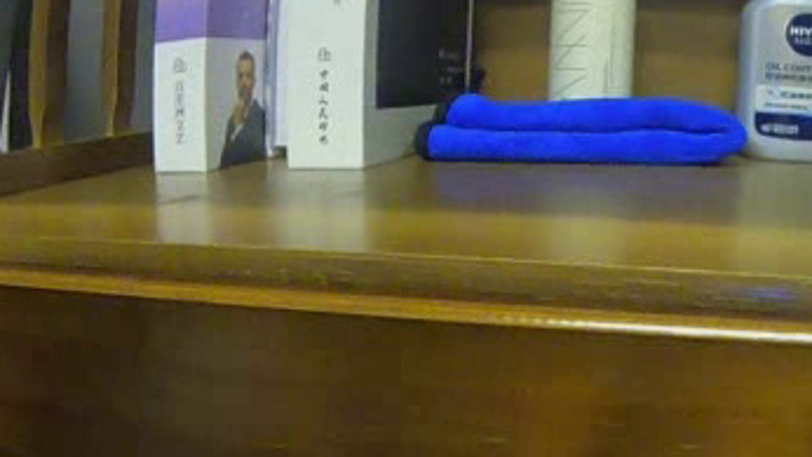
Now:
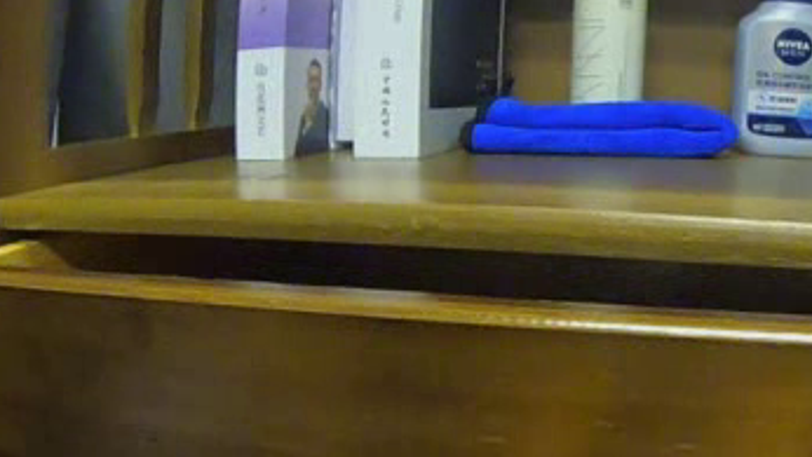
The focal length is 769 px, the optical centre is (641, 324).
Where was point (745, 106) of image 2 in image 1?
[752, 103]
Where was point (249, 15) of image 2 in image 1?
[167, 1]
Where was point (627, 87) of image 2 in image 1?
[614, 81]
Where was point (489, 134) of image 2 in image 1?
[450, 138]
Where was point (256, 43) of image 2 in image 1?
[175, 34]
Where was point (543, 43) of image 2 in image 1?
[518, 30]
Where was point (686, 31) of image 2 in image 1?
[683, 17]
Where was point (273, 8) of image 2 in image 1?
out of view
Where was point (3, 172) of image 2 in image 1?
out of view
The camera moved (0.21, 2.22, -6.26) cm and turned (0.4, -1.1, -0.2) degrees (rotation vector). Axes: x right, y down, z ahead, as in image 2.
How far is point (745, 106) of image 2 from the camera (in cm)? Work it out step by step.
In image 1: (752, 103)
Lens distortion: too large to triangulate
Depth ≈ 42.0 cm
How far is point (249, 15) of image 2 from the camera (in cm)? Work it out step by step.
In image 1: (167, 1)
Lens distortion: too large to triangulate
Depth ≈ 31.8 cm
